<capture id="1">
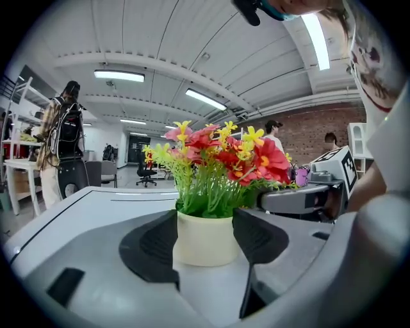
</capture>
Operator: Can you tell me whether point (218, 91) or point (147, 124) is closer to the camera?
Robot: Point (218, 91).
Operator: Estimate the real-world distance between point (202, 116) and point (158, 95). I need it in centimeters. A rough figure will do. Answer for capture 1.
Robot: 213 cm.
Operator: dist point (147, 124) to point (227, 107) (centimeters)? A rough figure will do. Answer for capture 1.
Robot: 437 cm.
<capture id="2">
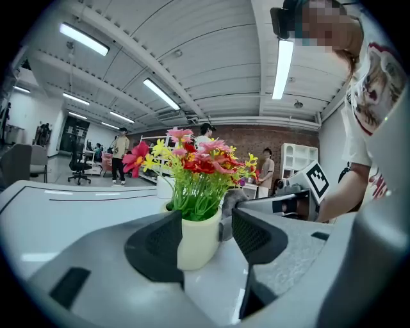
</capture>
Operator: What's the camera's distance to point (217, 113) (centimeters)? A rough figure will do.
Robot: 331 cm.
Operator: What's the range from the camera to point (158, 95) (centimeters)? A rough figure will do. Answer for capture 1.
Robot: 268 cm.
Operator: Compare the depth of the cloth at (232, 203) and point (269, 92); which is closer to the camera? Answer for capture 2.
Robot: The cloth at (232, 203).
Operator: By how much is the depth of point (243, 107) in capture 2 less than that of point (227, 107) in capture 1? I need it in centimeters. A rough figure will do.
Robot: 61 cm.
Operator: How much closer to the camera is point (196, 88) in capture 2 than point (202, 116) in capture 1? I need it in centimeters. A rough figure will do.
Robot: 205 cm.
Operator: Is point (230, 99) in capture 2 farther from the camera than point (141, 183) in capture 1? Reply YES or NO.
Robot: NO.
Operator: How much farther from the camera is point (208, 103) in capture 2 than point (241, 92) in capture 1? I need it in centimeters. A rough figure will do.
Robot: 49 cm.
